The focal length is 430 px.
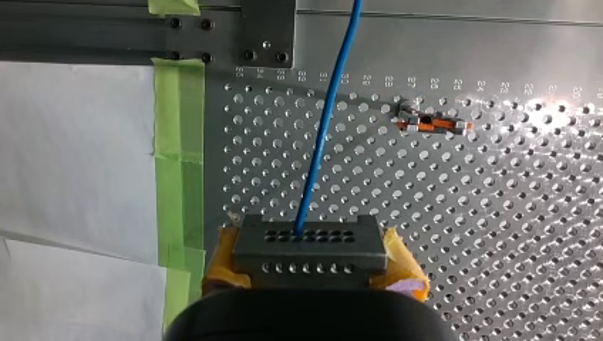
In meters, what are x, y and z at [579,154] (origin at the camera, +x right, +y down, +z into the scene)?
(0.245, -0.025, 0.382)

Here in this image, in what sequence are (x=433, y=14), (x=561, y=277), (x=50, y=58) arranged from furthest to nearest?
1. (x=50, y=58)
2. (x=561, y=277)
3. (x=433, y=14)

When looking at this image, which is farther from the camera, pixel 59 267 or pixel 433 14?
pixel 59 267

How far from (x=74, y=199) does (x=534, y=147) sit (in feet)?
1.517

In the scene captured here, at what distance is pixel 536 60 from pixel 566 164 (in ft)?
0.317

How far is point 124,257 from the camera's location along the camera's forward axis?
46.9cm

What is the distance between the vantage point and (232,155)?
425mm

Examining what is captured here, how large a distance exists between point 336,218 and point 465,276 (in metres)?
0.138

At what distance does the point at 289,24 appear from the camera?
0.386 m

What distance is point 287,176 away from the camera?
0.423 meters

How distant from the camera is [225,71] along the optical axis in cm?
40.8

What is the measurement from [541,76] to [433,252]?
0.607ft

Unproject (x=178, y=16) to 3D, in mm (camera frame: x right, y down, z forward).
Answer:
(-117, -156, 403)

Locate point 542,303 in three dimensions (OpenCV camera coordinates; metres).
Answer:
(0.232, 0.117, 0.416)

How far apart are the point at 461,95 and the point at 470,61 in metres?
0.030

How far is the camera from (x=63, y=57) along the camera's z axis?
1.428ft

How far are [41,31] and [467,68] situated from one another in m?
0.415

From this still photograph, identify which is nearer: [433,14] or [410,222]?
[433,14]

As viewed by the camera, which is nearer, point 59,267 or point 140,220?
point 140,220

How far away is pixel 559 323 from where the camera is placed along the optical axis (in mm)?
419

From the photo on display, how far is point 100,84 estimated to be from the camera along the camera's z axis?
429mm

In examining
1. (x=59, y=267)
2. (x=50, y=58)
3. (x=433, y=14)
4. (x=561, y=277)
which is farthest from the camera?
(x=59, y=267)

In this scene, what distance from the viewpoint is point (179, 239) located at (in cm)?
45.3
